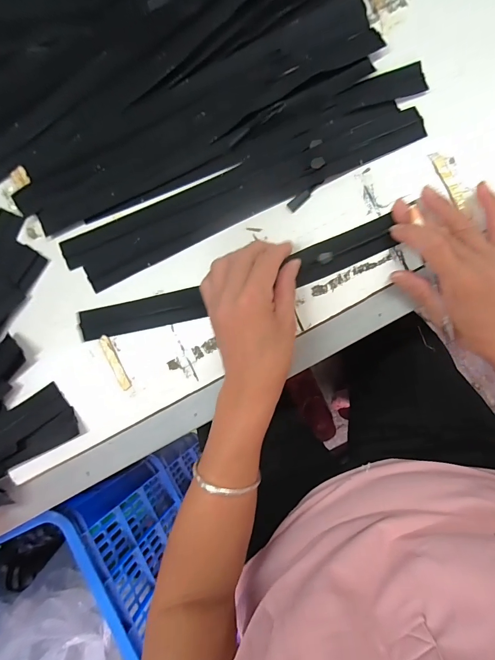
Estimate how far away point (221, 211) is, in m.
0.334
